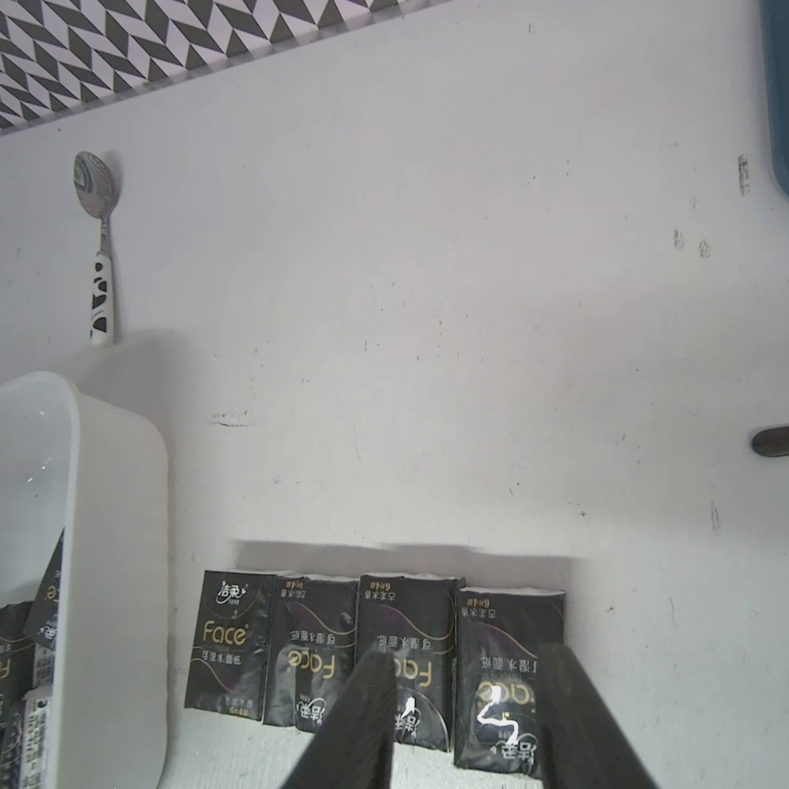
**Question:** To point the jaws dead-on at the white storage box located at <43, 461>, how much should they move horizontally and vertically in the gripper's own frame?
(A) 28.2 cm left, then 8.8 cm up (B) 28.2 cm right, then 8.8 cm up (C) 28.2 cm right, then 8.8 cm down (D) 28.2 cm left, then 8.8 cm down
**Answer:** (D) 28.2 cm left, then 8.8 cm down

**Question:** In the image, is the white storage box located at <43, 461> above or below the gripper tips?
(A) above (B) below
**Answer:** (A) above

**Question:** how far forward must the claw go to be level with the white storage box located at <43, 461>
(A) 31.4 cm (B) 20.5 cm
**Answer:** (B) 20.5 cm

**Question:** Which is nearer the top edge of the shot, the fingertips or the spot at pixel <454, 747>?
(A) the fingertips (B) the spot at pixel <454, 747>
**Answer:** (A) the fingertips

